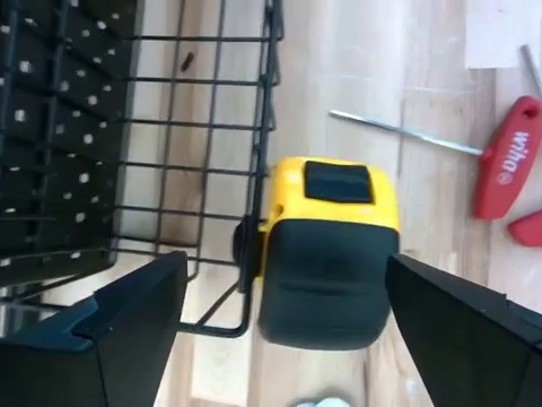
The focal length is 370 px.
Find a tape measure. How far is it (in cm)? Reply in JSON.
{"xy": [328, 249], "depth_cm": 12.7}
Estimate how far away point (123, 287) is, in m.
0.08
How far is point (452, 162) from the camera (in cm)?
24.3
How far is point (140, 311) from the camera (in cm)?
7.3
